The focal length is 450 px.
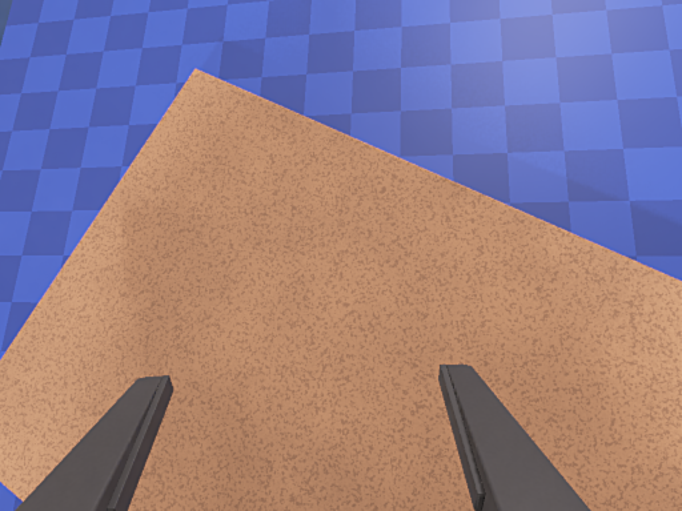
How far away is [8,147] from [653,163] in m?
0.365

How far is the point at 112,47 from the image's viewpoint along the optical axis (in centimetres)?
29.0

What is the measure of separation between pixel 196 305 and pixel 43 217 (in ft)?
0.514

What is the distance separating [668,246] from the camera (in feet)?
0.678

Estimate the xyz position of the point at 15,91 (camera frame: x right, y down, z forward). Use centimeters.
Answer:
(-21.2, -10.7, 29.3)

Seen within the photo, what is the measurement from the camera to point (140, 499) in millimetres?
158

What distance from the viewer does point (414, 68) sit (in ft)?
0.822

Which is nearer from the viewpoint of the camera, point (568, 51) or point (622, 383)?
point (622, 383)

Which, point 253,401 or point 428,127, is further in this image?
point 428,127

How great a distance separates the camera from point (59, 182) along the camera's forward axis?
27.0cm

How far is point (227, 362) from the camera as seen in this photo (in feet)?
0.543

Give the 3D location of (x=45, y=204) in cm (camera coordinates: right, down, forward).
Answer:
(-17.5, -3.0, 26.8)

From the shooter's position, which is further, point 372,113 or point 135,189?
point 372,113

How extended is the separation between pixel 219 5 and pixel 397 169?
0.193 metres

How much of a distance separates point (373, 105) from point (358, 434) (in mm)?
173

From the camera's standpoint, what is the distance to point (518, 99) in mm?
236

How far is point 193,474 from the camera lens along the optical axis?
0.158m
